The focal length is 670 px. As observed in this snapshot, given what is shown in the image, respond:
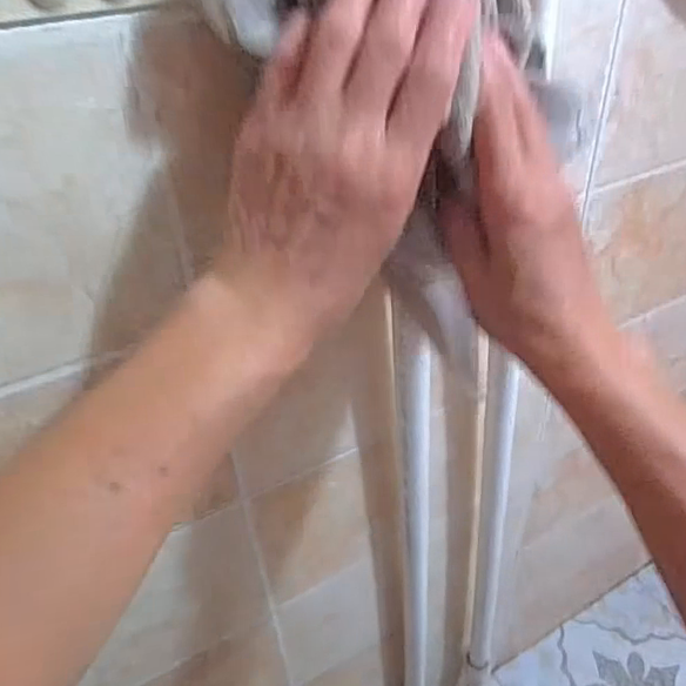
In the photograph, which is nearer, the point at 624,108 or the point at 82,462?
the point at 82,462

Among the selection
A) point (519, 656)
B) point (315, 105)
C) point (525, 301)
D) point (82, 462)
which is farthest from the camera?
point (519, 656)

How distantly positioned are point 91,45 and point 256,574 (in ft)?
1.25

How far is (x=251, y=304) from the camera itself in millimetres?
286

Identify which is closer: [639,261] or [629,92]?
[629,92]

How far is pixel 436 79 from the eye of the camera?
0.27 meters

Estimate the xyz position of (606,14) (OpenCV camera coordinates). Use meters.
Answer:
(0.164, -0.200, 0.424)

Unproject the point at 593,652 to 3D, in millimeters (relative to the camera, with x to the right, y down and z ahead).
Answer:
(368, 454, 911)

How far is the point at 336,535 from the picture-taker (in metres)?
0.55

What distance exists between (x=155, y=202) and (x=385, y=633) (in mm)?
513

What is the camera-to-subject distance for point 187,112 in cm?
32.9

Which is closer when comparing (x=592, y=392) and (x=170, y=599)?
(x=592, y=392)

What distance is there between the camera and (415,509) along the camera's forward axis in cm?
54.4

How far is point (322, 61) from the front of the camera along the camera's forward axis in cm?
27.6

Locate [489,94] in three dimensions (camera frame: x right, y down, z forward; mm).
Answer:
(65, -107, 302)

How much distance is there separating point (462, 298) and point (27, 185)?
0.20 metres

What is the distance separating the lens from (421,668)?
2.343ft

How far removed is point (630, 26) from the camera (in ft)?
1.43

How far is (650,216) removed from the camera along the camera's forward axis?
0.55 m

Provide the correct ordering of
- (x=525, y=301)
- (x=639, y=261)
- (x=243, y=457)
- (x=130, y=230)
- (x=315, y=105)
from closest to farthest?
(x=315, y=105)
(x=525, y=301)
(x=130, y=230)
(x=243, y=457)
(x=639, y=261)

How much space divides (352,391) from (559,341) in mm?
198

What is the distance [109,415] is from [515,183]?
195 mm

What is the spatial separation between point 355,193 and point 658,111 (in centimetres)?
32.7
